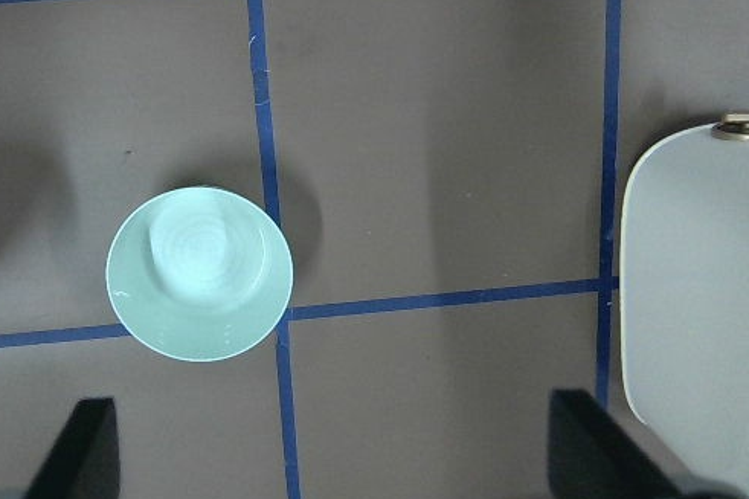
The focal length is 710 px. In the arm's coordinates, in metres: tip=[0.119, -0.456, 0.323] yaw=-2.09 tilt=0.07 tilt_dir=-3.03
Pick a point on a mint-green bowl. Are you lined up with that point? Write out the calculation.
Mint-green bowl: at (200, 267)
Spot straight below the gripper: (276, 164)
Gap right in the image ~ -0.055 m
Gap up in the image ~ -0.072 m
Image right, in the arm's axes = (cos(yaw), sin(yaw)) = (cos(-2.09), sin(-2.09)) = (-0.496, -0.868)
Image up, in the arm's axes = (-sin(yaw), cos(yaw)) = (0.868, -0.496)
Move = gap right * image right + gap up * image up = -0.055 * (-0.496, -0.868) + (-0.072) * (0.868, -0.496) = (-0.035, 0.083) m
New position = tip + move = (0.119, -0.456) + (-0.035, 0.083) = (0.084, -0.373) m
Length of the move = sqrt((-0.035)**2 + 0.083**2) = 0.090 m
Lined up (within 0.02 m)? 0.090 >= 0.02, so no
